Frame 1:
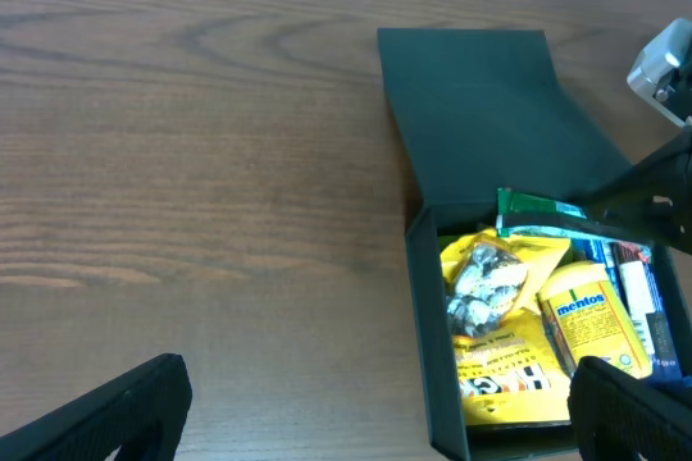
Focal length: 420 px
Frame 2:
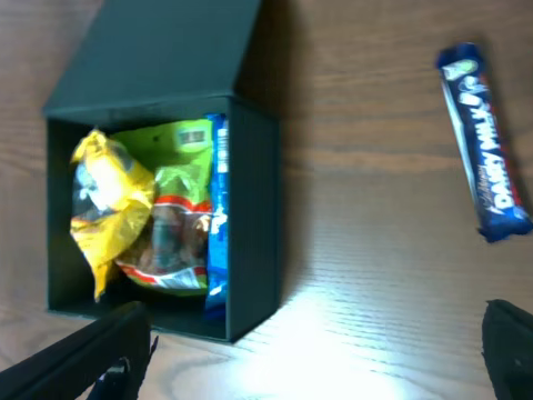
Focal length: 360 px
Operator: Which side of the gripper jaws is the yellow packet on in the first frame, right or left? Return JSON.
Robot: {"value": "right"}
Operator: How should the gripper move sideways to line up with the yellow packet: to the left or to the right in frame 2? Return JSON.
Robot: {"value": "left"}
